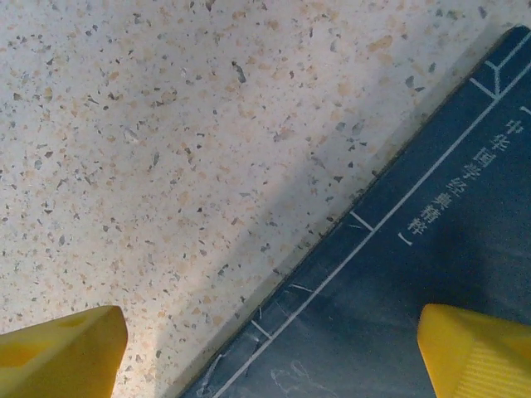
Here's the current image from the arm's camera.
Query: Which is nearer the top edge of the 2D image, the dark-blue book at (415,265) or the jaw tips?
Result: The dark-blue book at (415,265)
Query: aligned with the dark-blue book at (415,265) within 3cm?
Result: No
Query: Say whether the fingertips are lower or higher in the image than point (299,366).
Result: Higher
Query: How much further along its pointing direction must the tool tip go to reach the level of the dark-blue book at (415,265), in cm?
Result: 1.0cm
